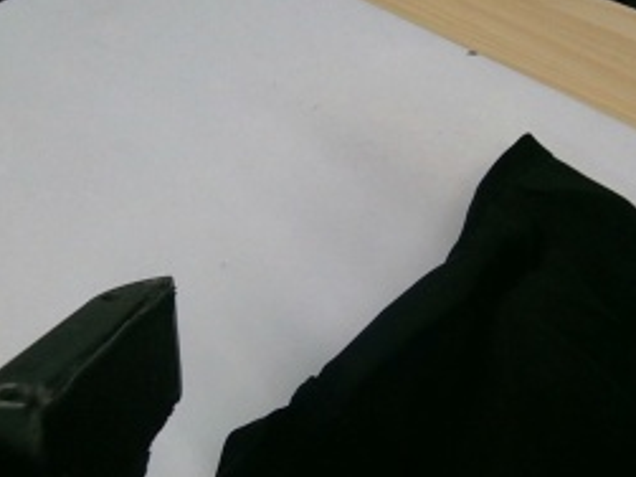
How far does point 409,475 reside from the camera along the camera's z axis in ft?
0.384

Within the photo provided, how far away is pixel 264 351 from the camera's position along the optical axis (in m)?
0.153

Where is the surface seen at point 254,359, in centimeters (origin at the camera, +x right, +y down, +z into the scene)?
(-1.7, 3.3, 15.2)

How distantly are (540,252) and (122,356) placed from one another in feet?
0.364

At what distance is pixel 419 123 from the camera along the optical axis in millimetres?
197

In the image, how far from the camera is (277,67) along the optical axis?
0.227m

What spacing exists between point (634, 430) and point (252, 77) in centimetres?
18.1

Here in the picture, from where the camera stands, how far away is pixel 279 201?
18.5 centimetres

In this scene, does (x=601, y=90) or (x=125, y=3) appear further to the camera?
(x=125, y=3)

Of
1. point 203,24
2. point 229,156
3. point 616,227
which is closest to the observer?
point 616,227

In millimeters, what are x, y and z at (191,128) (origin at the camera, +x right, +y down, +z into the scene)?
(-47, -41, 213)

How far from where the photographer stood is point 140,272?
176mm

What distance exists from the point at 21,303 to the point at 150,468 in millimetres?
72

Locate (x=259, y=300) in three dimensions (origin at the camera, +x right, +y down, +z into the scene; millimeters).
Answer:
(-17, 18, 163)

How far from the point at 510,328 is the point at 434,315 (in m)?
0.020

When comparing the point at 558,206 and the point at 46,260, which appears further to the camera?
the point at 46,260

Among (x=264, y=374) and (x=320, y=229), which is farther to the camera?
(x=320, y=229)

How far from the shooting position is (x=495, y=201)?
0.151 m

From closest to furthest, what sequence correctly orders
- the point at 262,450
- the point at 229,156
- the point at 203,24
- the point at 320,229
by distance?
the point at 262,450, the point at 320,229, the point at 229,156, the point at 203,24

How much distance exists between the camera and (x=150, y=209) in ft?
0.628

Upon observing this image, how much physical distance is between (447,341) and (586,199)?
60 millimetres

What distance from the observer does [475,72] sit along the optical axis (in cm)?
20.9

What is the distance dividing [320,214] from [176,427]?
76 mm
